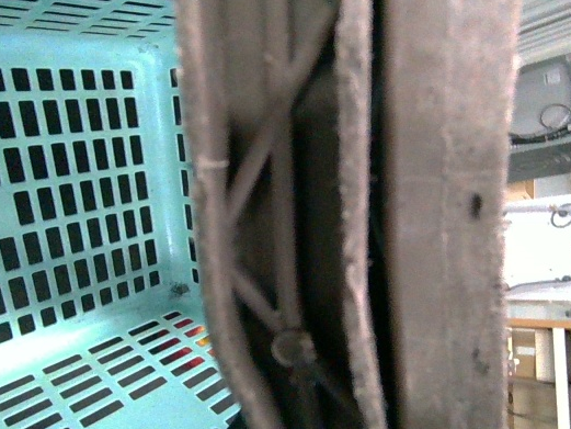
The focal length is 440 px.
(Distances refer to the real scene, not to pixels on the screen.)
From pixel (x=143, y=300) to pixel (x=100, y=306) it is 3.3 cm.
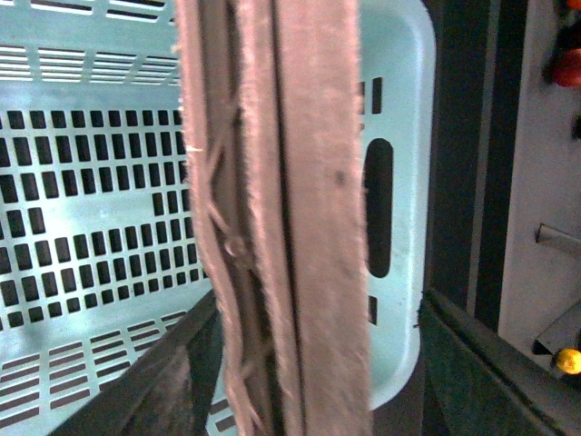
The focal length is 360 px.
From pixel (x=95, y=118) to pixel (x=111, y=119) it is 1.1 cm.
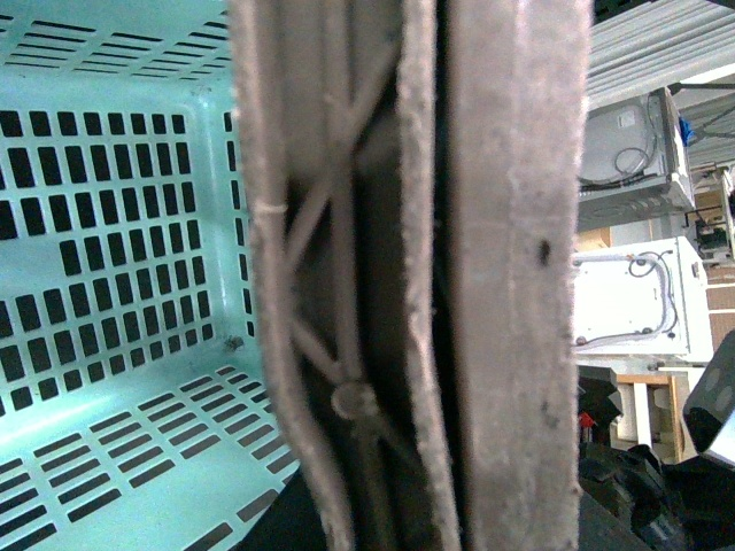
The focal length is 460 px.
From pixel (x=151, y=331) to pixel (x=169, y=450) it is 8.9 cm.
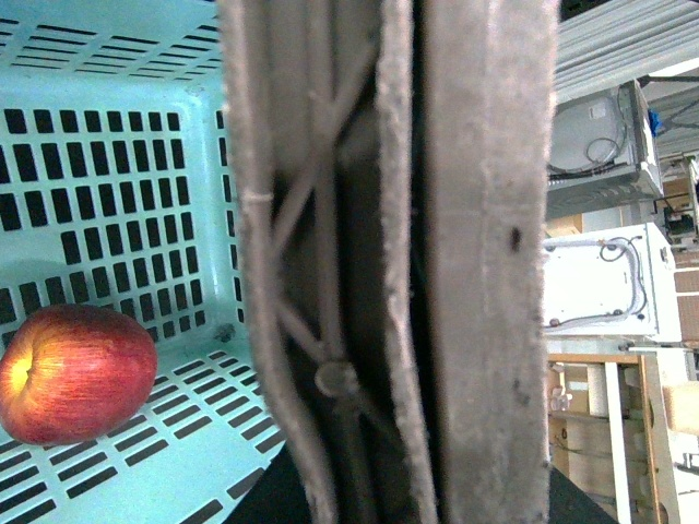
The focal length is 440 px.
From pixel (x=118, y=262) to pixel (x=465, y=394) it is 29.2 cm.
